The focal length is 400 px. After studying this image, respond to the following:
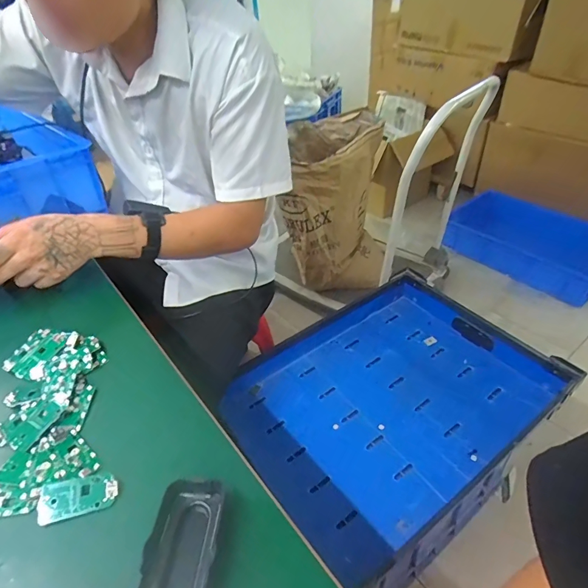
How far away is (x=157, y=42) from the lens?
59.1 cm

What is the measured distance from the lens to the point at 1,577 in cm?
31.1

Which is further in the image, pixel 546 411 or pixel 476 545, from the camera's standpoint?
pixel 476 545

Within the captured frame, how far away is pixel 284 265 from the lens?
67.44 inches

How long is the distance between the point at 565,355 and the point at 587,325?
0.221m

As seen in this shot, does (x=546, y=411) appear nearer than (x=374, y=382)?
Yes

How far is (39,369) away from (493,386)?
830 millimetres

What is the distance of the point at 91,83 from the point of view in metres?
0.664

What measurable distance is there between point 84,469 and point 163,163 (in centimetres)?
53.4

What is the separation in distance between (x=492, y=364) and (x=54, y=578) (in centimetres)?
86.0

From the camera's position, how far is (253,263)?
81.1cm

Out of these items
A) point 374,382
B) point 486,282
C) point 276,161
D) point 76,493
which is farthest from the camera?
point 486,282

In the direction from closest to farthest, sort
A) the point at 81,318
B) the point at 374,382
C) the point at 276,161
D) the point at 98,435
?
1. the point at 98,435
2. the point at 81,318
3. the point at 276,161
4. the point at 374,382

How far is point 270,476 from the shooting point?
71.7 centimetres

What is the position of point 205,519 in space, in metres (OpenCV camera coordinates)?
(-0.075, 0.190, 0.334)

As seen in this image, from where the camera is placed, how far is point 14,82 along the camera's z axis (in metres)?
0.659

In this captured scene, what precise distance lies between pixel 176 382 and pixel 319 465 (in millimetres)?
404

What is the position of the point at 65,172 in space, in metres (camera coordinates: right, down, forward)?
(-0.400, -0.213, 0.695)

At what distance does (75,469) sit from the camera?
372 mm

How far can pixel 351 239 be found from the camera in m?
1.314

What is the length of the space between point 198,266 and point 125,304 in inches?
8.83

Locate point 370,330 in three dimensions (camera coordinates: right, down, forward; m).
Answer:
(0.188, 0.089, 0.977)

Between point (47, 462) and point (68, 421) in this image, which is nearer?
point (47, 462)
